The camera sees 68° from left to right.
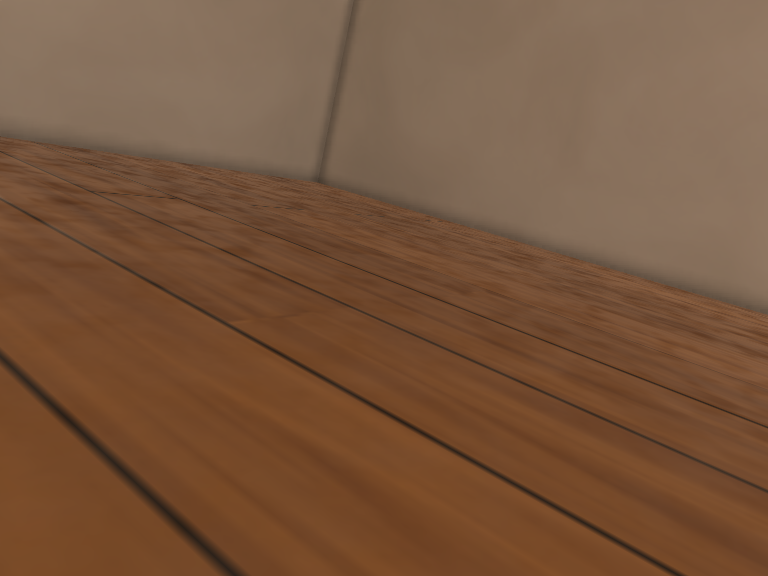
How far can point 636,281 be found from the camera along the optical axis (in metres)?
1.122

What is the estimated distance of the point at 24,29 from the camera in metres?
1.027

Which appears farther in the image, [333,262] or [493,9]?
[493,9]

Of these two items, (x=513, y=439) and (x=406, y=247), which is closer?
(x=513, y=439)

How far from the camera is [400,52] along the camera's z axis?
1542 millimetres

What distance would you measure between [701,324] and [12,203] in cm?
85.6

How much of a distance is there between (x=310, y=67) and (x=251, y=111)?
23.7cm

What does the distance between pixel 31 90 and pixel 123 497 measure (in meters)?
1.143

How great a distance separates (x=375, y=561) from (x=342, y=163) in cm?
157.3

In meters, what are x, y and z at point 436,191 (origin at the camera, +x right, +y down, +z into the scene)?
(0.139, -0.256, 1.498)

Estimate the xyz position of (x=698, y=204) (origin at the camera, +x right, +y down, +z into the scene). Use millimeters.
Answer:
(636, -169, 1141)

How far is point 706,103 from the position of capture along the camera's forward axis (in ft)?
3.686

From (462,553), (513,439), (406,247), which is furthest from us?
(406,247)

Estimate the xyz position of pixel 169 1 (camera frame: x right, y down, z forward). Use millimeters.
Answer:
(-462, -617, 1216)

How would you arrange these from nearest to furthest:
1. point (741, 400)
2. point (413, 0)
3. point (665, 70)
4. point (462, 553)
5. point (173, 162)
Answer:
point (462, 553) < point (741, 400) < point (665, 70) < point (173, 162) < point (413, 0)

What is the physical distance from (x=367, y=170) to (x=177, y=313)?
1.318 meters

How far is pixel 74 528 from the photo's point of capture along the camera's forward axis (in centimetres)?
16.8

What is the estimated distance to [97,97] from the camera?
1162 mm

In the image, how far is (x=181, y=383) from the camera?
272 mm

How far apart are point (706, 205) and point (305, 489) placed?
116.7 centimetres

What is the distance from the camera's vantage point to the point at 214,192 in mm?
973

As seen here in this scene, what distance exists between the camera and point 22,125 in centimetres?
107.2

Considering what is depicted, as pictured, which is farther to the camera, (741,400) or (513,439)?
(741,400)
